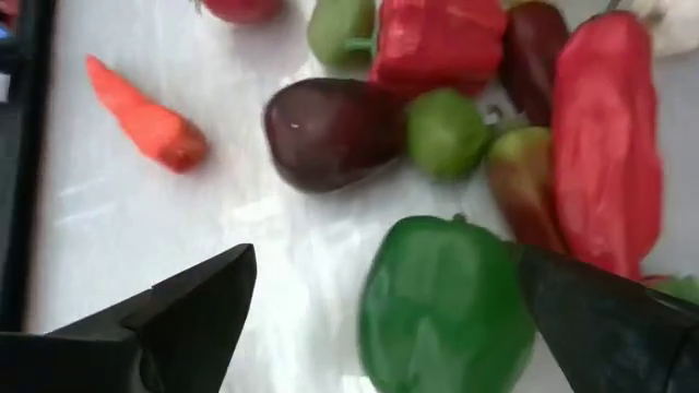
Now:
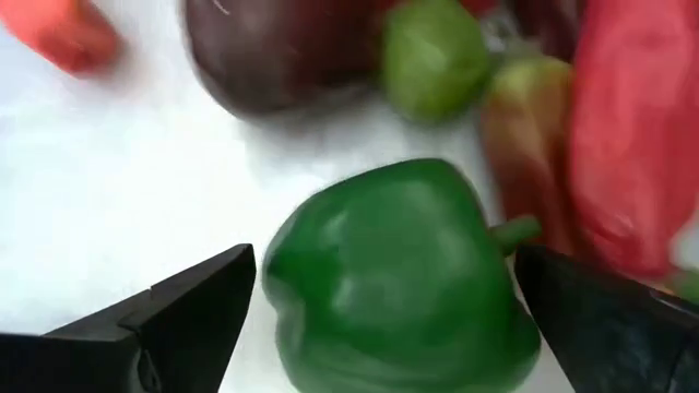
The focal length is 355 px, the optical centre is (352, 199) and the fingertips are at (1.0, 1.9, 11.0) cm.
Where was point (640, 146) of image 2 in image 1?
[603, 190]
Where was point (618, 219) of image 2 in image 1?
[597, 244]
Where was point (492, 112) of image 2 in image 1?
[493, 170]
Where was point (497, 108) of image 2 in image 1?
[498, 167]
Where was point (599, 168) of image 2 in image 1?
[577, 207]
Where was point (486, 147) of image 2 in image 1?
[497, 196]
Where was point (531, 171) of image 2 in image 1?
[530, 211]
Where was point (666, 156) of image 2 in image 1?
[622, 196]
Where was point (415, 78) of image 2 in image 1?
[433, 151]
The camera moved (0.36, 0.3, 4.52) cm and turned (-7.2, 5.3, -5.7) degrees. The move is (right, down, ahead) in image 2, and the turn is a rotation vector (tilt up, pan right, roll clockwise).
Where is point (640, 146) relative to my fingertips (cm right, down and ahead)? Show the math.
In image 1: (603, 190)
Lens distortion: small
Corrected for the turn = (603, 190) rotated by (7.2, -5.3, 5.7) degrees = (560, 169)
Disparity in x = 560 - 640 = -80 px
Pixels from centre = 560 - 352 = 208 px
Depth = (focal length · move right - pixels from centre · move ahead) / disparity = (355 · 0.36 - 208 · 4.52) / (-80) = (127.8 - 940.16) / (-80) = -812.36 / (-80) = 10.2 cm
Right of the camera = (x - centre x) · depth / focal length = (640 - 352) · 10.2 / 355 = 8.3 cm
Down from the camera = (y - centre y) · depth / focal length = (146 - 199) · 10.2 / 355 = -1.5 cm
Offset = (right, down, depth) - fingertips = (8.3, -1.5, 10.2) - (1.0, 1.9, 11.0) = (7.3, -3.4, -0.8) cm
Would closing now pinch that exact spot? no
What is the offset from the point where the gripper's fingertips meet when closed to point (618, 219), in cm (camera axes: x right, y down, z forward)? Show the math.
In image 1: (597, 244)
Lens distortion: small
Corrected for the turn = (597, 244) rotated by (7.2, -5.3, 5.7) degrees = (546, 219)
Disparity in x = 546 - 618 = -72 px
Pixels from centre = 546 - 352 = 194 px
Depth = (focal length · move right - pixels from centre · move ahead) / disparity = (355 · 0.36 - 194 · 4.52) / (-72) = (127.8 - 876.88) / (-72) = -749.08 / (-72) = 10.4 cm
Right of the camera = (x - centre x) · depth / focal length = (618 - 352) · 10.4 / 355 = 7.8 cm
Down from the camera = (y - centre y) · depth / focal length = (219 - 199) · 10.4 / 355 = 0.6 cm
Offset = (right, down, depth) - fingertips = (7.8, 0.6, 10.4) - (1.0, 1.9, 11.0) = (6.8, -1.3, -0.6) cm
Would closing now pinch that exact spot? no
